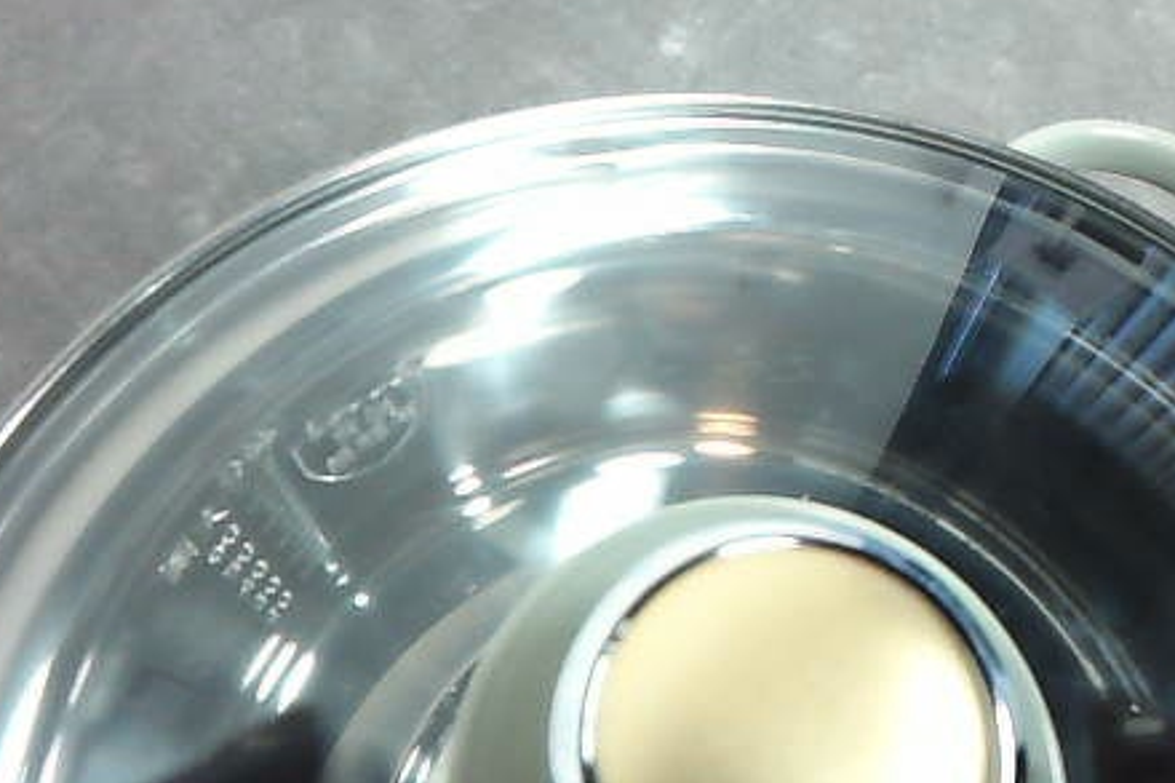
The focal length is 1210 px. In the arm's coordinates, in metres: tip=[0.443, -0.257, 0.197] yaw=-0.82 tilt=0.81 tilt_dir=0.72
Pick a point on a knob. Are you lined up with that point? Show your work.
Knob: pixel (791, 760)
Going straight down, the gripper lands at: (705, 735)
Error right in the image ≈ 0.008 m
Error up in the image ≈ -0.006 m
Image right, in the arm's axes = (cos(yaw), sin(yaw)) = (cos(-0.82), sin(-0.82)) = (0.682, -0.731)
Image up, in the arm's axes = (-sin(yaw), cos(yaw)) = (0.731, 0.682)
Move = error right · image right + error up · image up = 0.008 · (0.682, -0.731) + (-0.006) · (0.731, 0.682) = (0.001, -0.010) m
New position = tip + move = (0.443, -0.257) + (0.001, -0.010) = (0.444, -0.267) m
Length of the move = √(0.001² + (-0.010)²) = 0.010 m
Lined up (within 0.02 m)? 0.010 < 0.02, so yes
